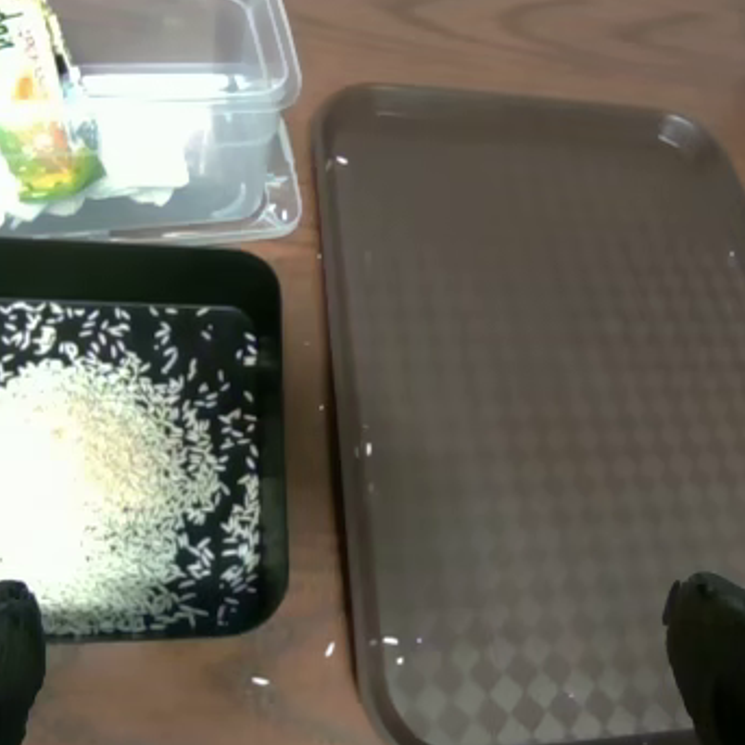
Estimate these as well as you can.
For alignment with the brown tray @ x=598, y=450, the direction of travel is right.
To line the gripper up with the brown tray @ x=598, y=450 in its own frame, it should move 14 cm to the right and 14 cm down.
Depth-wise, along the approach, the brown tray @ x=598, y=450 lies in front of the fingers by 25 cm.
